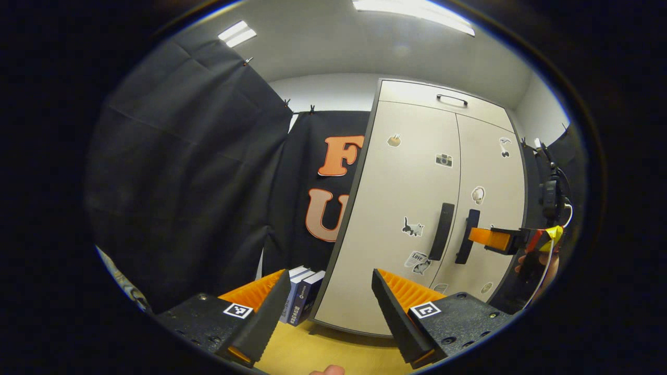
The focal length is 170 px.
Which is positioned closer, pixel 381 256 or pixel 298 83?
pixel 381 256

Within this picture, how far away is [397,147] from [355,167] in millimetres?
512

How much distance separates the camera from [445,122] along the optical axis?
0.374 m

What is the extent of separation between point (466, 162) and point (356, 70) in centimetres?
221.8

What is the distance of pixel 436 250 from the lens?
0.291 m

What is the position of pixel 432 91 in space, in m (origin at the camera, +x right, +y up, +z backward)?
(0.352, 0.390, -0.410)

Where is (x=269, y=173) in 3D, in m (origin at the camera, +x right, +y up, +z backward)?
(-0.394, 0.112, -0.986)

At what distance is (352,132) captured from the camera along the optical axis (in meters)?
1.006

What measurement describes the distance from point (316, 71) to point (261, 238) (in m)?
2.516

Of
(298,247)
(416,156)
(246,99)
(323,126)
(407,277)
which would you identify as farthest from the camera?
(323,126)

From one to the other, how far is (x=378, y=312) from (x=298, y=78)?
283.1 cm

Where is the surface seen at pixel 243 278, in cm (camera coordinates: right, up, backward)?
(-54.2, -61.8, -77.8)

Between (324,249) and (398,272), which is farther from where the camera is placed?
(324,249)

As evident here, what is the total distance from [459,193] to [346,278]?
0.376 m

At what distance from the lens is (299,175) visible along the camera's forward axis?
3.470ft

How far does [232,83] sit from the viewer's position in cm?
58.6

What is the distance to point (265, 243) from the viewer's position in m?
0.945

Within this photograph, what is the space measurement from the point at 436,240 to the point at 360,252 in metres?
0.182

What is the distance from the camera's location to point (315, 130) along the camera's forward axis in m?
1.119

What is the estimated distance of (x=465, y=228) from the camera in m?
0.305

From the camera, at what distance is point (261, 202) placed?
0.936m

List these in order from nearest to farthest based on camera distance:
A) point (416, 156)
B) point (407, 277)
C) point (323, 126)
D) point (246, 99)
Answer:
point (407, 277) → point (416, 156) → point (246, 99) → point (323, 126)
